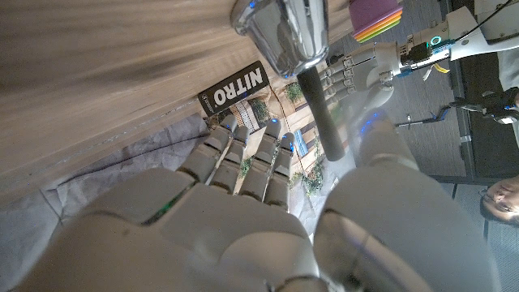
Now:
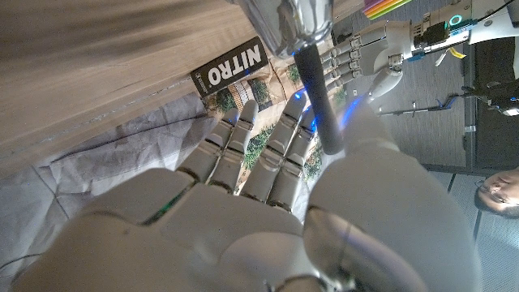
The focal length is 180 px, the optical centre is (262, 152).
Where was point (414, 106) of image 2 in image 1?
[409, 119]
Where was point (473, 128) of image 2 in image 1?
[468, 138]
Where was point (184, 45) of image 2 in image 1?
[197, 70]
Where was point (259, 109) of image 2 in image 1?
[259, 127]
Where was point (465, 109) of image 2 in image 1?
[459, 120]
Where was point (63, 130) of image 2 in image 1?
[78, 151]
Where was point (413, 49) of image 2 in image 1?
[400, 66]
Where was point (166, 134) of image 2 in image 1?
[170, 154]
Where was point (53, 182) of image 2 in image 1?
[58, 205]
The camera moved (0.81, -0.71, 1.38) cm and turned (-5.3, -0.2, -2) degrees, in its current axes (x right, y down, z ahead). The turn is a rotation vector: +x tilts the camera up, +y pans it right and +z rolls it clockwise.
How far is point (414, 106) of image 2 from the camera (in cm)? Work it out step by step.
Match in image 1: (409, 119)
Lens distortion: small
Without the rotation = (409, 119) rotated by (5.3, 0.2, 2) degrees = (414, 107)
Shift in y = 107 - 106 = 1 px, too small to triangulate
Estimated depth: about 177.6 cm
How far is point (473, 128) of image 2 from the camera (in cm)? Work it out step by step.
Match in image 1: (468, 138)
Lens distortion: small
Without the rotation = (468, 138) rotated by (5.3, 0.2, 2) degrees = (472, 128)
Shift in x = 472 - 473 = -1 px, too small to triangulate
Estimated depth: about 152.2 cm
